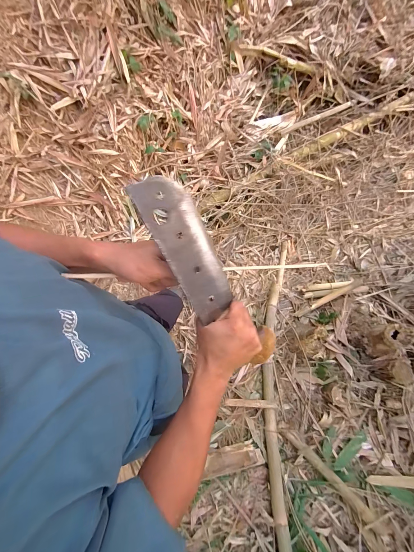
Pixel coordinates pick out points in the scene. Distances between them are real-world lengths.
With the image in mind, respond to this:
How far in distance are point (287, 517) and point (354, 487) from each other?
352 millimetres

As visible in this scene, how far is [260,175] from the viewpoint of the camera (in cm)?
162.3

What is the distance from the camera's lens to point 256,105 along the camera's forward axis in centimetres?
176.1

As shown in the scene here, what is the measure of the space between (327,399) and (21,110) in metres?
2.076

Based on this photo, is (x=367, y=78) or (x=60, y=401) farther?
(x=367, y=78)

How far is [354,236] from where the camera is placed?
1.769 meters

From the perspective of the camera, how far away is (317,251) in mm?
1741

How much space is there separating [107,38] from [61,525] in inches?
71.67

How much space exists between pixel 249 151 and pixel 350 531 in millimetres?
2123

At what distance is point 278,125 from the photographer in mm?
1727

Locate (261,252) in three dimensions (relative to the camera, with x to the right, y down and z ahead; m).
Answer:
(0.373, -0.161, 1.667)

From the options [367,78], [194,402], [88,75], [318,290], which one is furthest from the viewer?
[367,78]

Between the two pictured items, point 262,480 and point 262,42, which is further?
point 262,42

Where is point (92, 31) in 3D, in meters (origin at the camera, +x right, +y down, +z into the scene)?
(-0.560, -1.201, 1.193)

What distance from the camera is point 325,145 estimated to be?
1.823 meters

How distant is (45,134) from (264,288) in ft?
4.800

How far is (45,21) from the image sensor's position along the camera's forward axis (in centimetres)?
114.0

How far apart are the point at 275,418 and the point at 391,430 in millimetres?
581

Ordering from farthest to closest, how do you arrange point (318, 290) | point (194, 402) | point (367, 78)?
point (367, 78)
point (318, 290)
point (194, 402)

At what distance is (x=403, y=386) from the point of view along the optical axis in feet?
3.959

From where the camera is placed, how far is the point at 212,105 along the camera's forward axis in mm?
1611

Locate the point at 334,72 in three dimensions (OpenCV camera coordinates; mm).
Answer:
(992, -1592, 1898)

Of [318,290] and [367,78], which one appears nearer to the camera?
[318,290]
